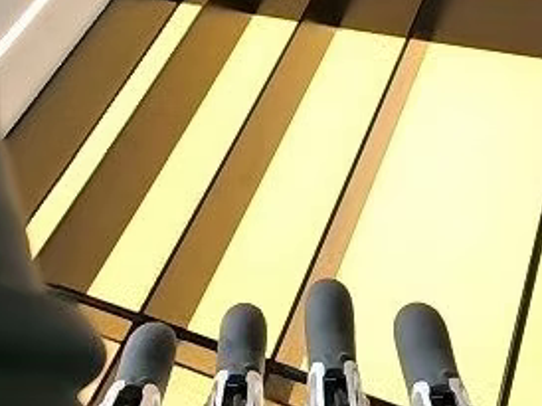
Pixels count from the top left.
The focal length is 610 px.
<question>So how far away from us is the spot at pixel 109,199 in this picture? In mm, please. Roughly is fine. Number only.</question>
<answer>854</answer>
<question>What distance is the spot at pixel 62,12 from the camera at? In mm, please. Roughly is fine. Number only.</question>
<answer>888</answer>
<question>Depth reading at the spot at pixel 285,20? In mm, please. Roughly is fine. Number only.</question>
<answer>1045</answer>
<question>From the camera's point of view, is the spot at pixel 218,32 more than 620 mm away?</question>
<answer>yes</answer>
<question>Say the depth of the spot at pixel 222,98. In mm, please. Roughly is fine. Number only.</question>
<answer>957</answer>
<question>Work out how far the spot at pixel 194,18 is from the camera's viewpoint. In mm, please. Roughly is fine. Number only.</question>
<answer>1049</answer>
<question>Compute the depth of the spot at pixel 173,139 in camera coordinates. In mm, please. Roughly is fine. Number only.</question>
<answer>915</answer>
